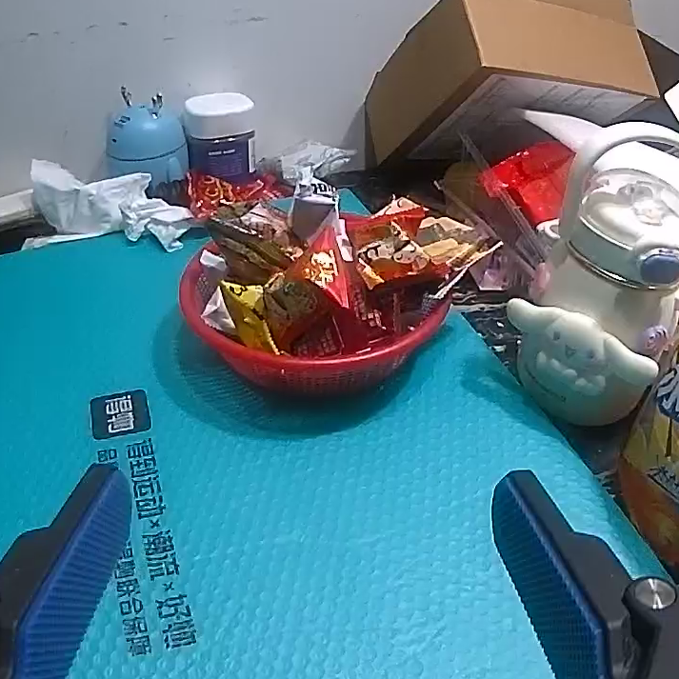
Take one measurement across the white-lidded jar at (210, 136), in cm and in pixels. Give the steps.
Real size ≈ 6.9 cm
Endpoints: (187, 136), (254, 136)
Size in the image = 254 - 187 = 67 px
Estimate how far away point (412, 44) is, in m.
0.51
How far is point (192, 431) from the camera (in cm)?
35.4
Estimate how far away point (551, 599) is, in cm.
8.5
